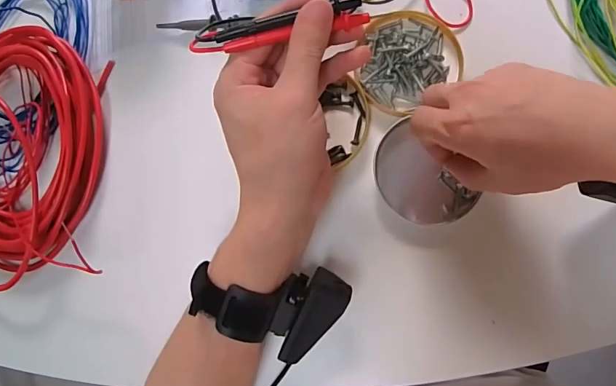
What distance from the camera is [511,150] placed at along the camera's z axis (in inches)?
8.50

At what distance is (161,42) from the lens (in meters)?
0.369

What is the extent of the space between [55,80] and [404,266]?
334mm

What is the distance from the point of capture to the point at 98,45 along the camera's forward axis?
1.267 feet

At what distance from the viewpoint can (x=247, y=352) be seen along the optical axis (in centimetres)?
28.6

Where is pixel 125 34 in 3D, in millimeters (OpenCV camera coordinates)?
(-180, -140, 380)

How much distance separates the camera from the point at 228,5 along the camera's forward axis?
368mm

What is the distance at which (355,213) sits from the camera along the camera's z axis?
0.333m

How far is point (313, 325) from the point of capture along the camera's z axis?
29.0cm

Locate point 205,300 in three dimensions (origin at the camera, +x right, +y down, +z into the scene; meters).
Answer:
(-0.065, 0.064, 0.265)

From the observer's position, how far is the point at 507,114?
21.1 centimetres

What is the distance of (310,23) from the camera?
234 millimetres

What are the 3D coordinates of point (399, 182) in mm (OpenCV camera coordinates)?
(67, -7, 327)
